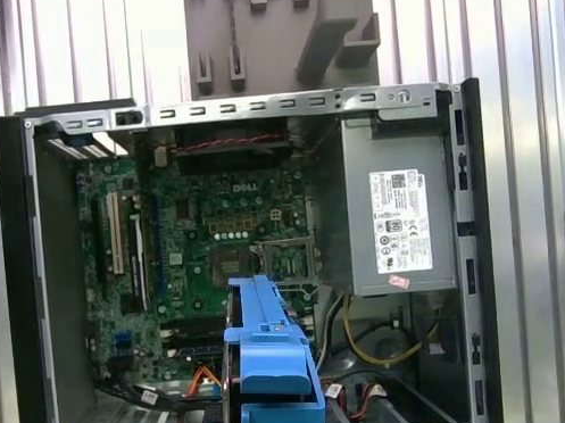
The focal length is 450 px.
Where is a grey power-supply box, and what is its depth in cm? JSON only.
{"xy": [383, 218], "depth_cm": 34.6}
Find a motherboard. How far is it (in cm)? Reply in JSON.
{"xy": [168, 233], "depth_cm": 48.7}
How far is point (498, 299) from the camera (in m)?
0.51
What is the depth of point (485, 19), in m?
0.51
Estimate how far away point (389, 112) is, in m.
0.33
